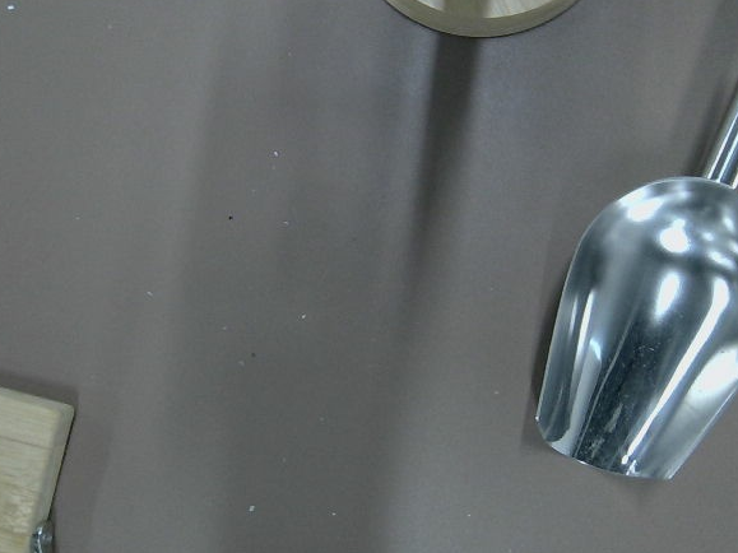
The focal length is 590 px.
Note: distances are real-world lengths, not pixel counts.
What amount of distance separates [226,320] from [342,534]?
0.13 meters

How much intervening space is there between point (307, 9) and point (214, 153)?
99mm

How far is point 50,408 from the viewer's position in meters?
0.31

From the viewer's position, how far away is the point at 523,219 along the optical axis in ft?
1.05

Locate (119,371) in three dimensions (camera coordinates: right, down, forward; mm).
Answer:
(-137, 52, 324)

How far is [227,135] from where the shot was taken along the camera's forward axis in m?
0.33

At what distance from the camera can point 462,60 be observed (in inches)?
12.96

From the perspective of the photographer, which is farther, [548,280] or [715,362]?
[548,280]

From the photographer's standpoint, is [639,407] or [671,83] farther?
[671,83]

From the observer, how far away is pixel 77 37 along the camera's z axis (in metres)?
0.34

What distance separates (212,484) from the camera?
317mm

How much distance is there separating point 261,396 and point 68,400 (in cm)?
10.7

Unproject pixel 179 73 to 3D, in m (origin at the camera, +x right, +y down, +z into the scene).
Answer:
(-0.109, -0.117, 0.337)

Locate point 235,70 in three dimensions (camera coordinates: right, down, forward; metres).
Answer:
(-0.076, -0.118, 0.336)

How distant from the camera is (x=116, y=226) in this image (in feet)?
1.09

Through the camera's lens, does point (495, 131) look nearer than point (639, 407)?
No

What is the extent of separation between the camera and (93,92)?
13.35 inches

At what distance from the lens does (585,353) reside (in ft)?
0.95

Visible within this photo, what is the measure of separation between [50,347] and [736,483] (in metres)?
0.37

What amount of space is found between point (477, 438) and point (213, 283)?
0.542ft

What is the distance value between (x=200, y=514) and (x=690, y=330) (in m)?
0.27
